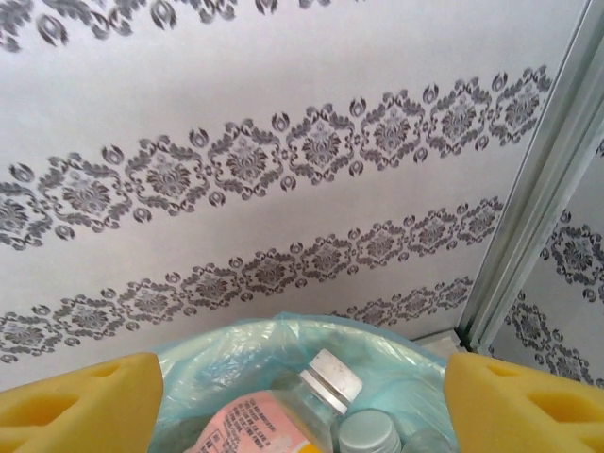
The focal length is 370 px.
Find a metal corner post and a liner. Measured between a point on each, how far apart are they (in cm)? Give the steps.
Metal corner post: pixel (528, 217), depth: about 38.1 cm
Liner: pixel (226, 363), depth: about 23.9 cm
Offset across the image: about 30.0 cm
Depth offset = 38.1 - 23.9 = 14.2 cm
Straight-line distance = sqrt(offset across the image^2 + depth offset^2) = sqrt(30.0^2 + 14.2^2) = 33.2 cm
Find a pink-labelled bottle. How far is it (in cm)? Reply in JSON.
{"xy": [269, 420], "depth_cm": 17.9}
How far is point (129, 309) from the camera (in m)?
0.359
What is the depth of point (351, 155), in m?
0.308
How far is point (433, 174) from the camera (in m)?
0.345
